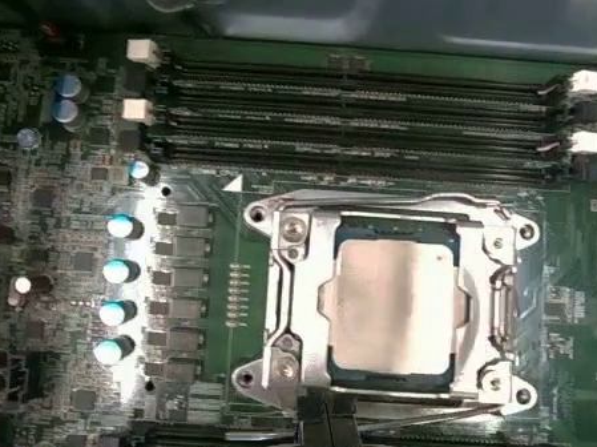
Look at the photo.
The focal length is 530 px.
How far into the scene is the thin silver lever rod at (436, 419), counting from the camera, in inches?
The depth is 7.0 inches.
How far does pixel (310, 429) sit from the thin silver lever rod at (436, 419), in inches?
I get 2.4 inches.
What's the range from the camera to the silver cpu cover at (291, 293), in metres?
The silver cpu cover at (291, 293) sits about 0.177 metres away.
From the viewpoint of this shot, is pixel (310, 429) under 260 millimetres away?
Yes.
